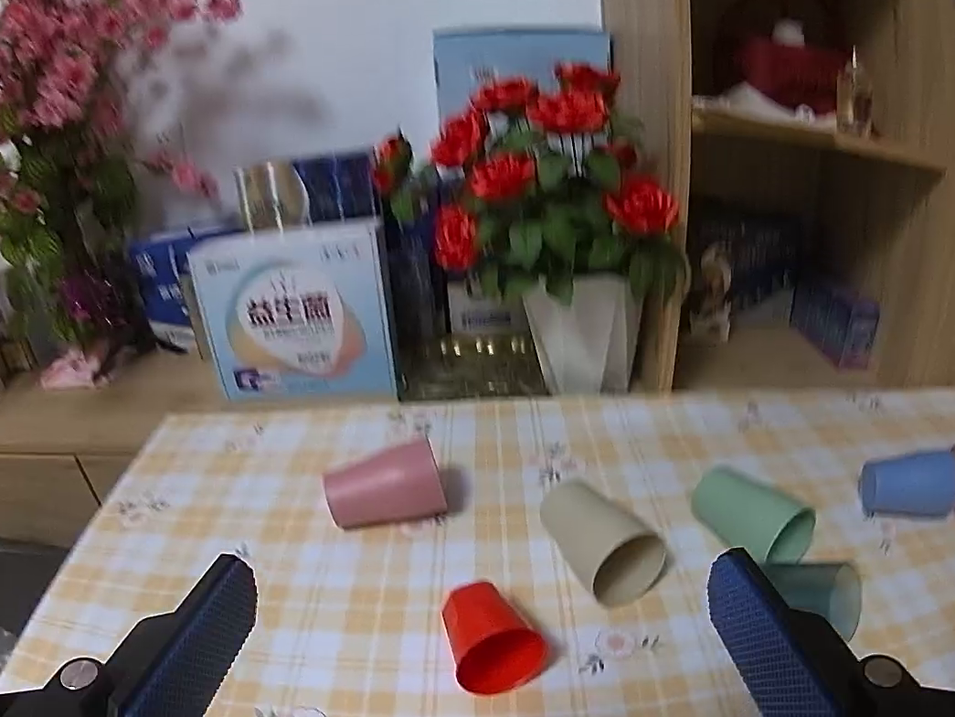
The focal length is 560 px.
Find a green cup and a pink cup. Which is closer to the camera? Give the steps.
Green cup: at (748, 514), depth ≈ 42.5 cm
Pink cup: at (393, 486), depth ≈ 49.4 cm
Depths: 42.5 < 49.4
Answer: green cup
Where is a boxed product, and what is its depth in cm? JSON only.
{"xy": [297, 312], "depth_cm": 73.7}
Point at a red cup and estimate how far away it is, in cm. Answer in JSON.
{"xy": [500, 655], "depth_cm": 38.1}
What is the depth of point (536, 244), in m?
0.534
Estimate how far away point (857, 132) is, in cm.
59.8
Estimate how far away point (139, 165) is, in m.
0.876
